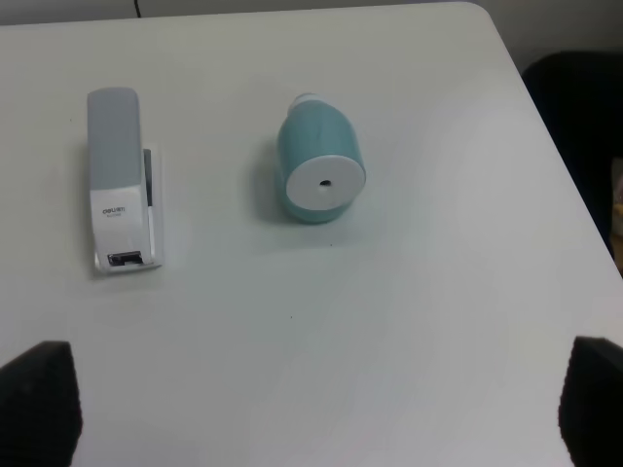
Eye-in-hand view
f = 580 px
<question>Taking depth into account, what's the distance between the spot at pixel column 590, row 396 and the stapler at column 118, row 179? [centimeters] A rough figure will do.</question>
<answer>36 cm.</answer>
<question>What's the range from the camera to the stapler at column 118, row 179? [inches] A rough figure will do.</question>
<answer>16 in.</answer>
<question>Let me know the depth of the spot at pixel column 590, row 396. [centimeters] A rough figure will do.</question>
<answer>11 cm.</answer>
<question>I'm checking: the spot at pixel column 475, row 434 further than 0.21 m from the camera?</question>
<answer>Yep.</answer>
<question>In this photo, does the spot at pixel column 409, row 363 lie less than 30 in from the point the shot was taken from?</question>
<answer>Yep.</answer>
